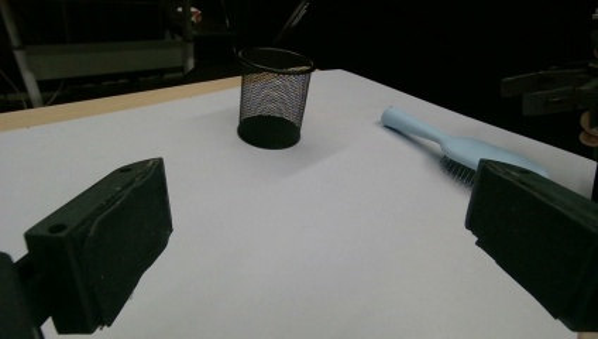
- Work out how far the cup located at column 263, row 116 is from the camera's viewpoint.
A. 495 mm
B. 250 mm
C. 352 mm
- C
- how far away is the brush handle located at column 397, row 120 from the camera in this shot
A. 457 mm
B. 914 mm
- A
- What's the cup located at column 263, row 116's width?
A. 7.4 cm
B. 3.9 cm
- A
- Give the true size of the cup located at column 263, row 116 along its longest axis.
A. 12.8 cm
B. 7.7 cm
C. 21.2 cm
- A
